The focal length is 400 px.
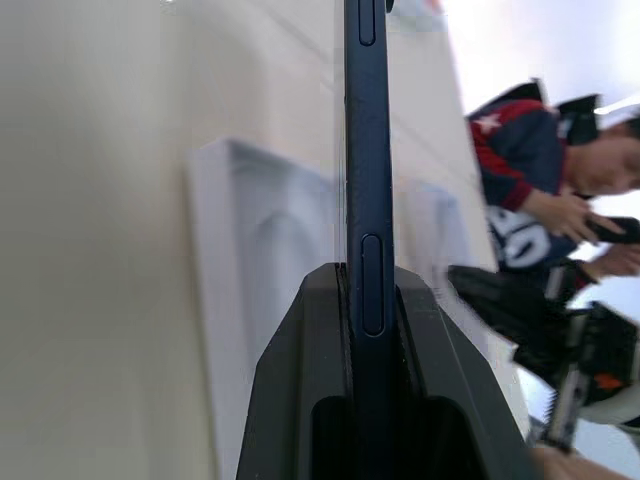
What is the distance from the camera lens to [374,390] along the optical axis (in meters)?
0.065

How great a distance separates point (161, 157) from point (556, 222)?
34.51 inches

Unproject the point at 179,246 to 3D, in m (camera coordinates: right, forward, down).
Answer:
(-0.063, 0.176, 0.002)

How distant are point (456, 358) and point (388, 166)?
1.42 inches

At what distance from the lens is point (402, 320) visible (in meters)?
0.071

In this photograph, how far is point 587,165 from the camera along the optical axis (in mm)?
891

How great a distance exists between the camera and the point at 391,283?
0.225ft

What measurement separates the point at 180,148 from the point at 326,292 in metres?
0.142

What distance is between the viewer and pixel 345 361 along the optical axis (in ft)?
0.204

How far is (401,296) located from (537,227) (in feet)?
3.074

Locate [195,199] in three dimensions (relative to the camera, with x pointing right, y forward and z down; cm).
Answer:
(-5.7, 18.1, -1.9)

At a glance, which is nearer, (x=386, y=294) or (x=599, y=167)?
(x=386, y=294)

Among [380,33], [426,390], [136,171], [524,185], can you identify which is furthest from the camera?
[524,185]

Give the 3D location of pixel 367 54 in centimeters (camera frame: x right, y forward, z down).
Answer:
(0.9, 7.8, -3.7)

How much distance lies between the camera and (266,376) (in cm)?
6.4

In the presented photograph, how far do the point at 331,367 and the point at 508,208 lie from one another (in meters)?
0.914

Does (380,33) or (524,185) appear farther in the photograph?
(524,185)

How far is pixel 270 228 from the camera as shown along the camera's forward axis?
20.9 centimetres

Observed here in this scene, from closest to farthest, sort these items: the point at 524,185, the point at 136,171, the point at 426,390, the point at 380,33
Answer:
the point at 426,390 → the point at 380,33 → the point at 136,171 → the point at 524,185

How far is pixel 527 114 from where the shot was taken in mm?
887

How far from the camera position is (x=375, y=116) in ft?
0.248

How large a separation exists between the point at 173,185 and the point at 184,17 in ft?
0.342

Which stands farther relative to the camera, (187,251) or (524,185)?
(524,185)
